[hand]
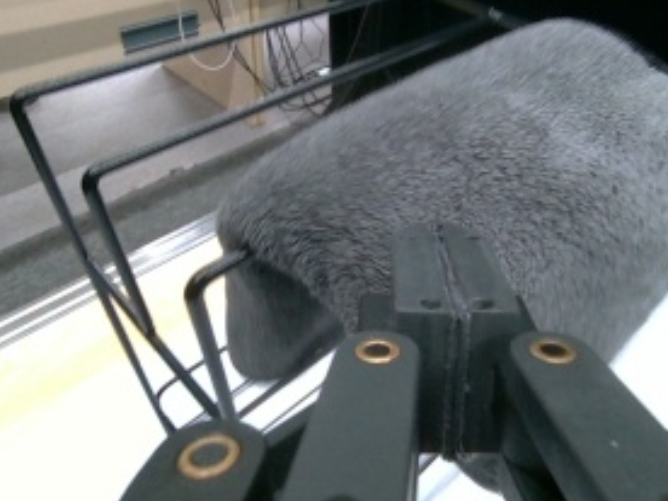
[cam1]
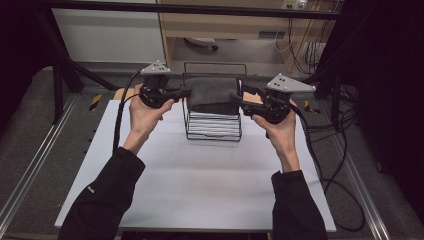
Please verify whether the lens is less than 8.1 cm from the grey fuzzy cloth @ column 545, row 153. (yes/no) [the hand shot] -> No
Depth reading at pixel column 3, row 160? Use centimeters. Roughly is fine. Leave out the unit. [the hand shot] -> 159
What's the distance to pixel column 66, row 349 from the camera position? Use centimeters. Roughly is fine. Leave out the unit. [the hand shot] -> 44
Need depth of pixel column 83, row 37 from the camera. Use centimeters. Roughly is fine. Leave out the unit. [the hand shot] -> 128
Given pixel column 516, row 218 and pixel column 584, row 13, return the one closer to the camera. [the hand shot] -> pixel column 516, row 218
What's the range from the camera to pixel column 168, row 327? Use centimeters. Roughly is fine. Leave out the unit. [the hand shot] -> 45
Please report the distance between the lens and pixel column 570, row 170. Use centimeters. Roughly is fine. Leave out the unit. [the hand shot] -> 13
